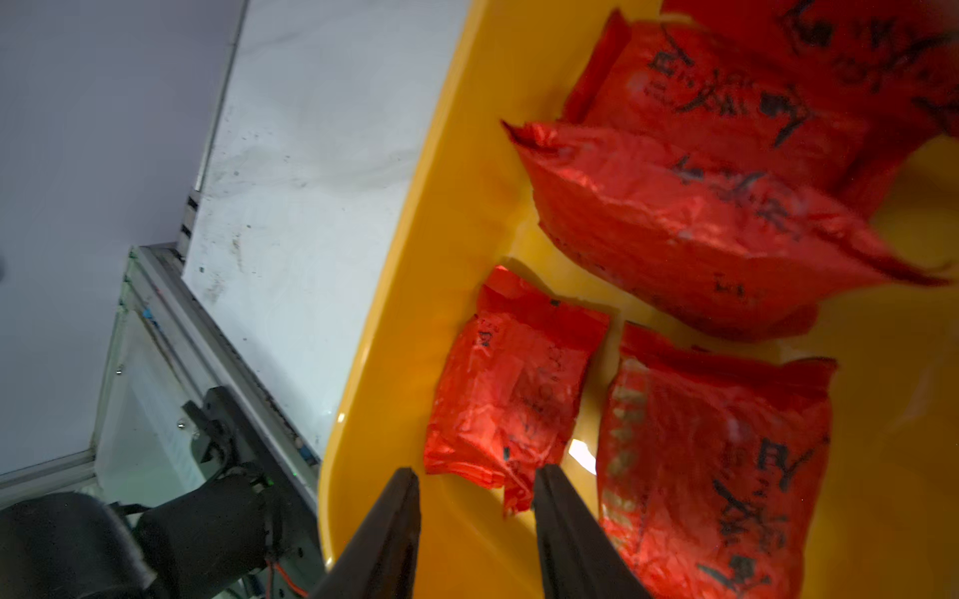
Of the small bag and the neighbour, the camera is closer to the neighbour.
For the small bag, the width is 2.4 inches.
